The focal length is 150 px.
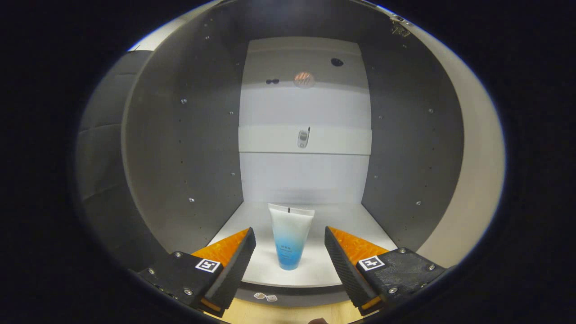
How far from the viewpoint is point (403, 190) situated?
20.0cm

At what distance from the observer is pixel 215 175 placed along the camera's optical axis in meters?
0.26

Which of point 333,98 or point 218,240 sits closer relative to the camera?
point 218,240

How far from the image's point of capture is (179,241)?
0.13 metres

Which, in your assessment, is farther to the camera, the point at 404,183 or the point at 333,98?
the point at 333,98

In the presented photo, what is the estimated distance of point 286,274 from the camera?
0.532 feet

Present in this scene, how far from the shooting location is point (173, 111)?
0.13 m

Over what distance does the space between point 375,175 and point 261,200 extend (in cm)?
31.2

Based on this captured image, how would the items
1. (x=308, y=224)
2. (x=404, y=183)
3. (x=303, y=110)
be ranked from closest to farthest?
(x=308, y=224) → (x=404, y=183) → (x=303, y=110)

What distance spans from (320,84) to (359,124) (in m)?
0.16

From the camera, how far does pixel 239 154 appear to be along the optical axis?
0.37 meters

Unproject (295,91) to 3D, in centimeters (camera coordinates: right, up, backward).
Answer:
(1.0, 22.1, -32.7)

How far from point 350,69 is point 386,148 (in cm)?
27.3

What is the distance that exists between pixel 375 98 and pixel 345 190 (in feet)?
0.96

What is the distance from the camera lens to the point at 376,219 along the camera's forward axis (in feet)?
0.93

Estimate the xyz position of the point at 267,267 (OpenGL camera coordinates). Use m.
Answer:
(-0.037, -0.177, -0.177)

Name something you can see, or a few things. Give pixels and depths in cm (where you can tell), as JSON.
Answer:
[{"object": "tube", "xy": [290, 236], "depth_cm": 14.3}, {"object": "cabinet", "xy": [180, 148], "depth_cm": 15.7}, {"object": "small metal fitting", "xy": [303, 137], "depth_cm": 35.1}, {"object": "white shelf floor", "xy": [346, 225], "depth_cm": 28.6}, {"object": "hinge", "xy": [399, 30]}]

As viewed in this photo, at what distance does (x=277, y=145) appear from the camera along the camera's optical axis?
36.0 cm
